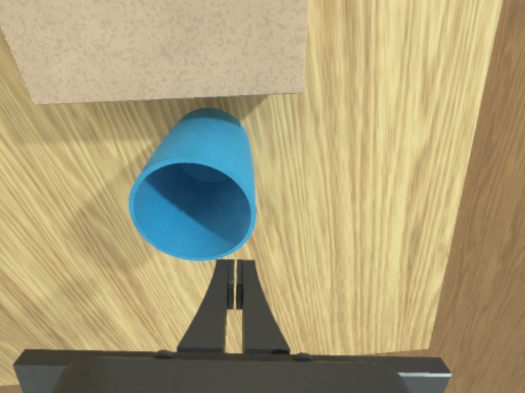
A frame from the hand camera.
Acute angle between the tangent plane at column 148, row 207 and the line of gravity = 1 deg
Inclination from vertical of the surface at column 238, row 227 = 1 deg
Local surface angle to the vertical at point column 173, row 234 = 1 deg
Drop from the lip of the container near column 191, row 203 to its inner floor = 3 inches
